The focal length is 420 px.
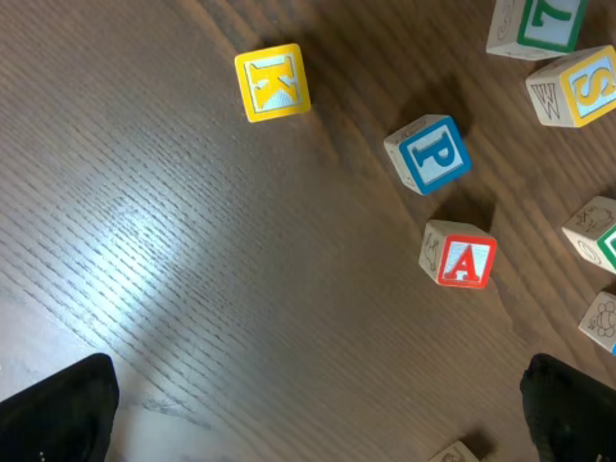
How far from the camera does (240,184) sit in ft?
0.756

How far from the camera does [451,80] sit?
22.3cm

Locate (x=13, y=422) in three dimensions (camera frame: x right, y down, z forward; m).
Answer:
(-0.046, 0.030, 0.065)

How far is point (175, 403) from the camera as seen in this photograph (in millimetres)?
267

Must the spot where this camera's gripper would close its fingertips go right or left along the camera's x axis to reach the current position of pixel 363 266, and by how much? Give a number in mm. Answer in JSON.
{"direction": "right", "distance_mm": 33}

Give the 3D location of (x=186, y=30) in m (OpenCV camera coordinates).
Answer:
(-0.060, -0.099, 0.207)

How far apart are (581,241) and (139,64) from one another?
10.36 inches

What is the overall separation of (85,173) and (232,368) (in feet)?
0.469

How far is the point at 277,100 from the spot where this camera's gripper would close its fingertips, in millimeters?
134

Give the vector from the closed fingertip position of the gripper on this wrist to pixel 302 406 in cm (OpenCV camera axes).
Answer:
(-0.5, 8.2, 18.0)

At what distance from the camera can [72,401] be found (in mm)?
80

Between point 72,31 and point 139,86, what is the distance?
3.8 centimetres

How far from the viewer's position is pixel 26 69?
0.206 m

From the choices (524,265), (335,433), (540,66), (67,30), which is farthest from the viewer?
(335,433)

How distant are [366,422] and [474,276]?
131mm

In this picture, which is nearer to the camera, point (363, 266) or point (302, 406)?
point (363, 266)

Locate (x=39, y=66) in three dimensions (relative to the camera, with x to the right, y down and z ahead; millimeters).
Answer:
(-133, -81, 206)

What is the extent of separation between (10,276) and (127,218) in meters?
0.075

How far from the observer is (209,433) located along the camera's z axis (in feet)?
0.904

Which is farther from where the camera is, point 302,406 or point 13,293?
point 302,406

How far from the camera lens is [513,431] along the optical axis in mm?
296

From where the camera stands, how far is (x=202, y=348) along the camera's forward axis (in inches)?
10.13

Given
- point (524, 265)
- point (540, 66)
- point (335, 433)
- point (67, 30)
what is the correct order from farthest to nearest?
point (335, 433)
point (524, 265)
point (540, 66)
point (67, 30)

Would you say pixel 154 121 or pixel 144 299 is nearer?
pixel 154 121

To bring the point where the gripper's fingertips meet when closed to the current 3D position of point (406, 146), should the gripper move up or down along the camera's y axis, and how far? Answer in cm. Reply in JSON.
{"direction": "up", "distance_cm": 7.5}

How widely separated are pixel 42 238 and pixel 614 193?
0.335 metres

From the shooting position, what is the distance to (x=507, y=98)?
228 millimetres
